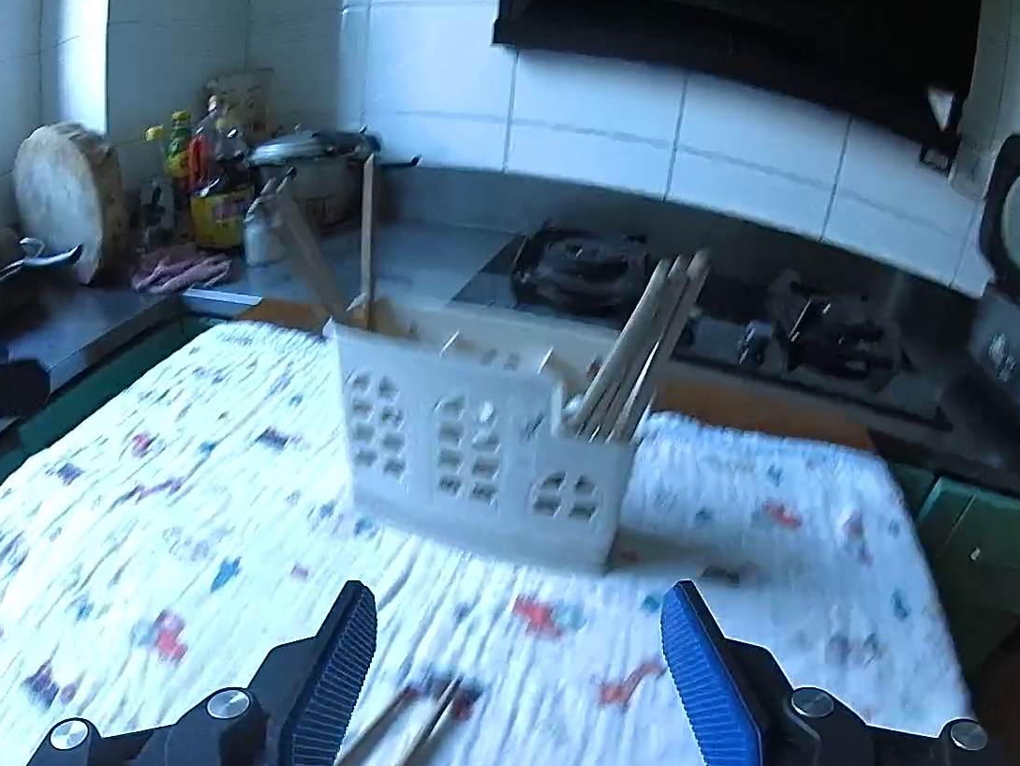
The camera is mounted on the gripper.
To reach the round wooden board at (71,200), the white utensil holder at (461,449) would have to move horizontally in the image, toward the left.
toward the white utensil holder at (461,449), the camera-relative depth direction for the round wooden board at (71,200): closer
Looking at the image, the round wooden board at (71,200) is positioned relative to the white utensil holder at (461,449) in this vertical direction: up.
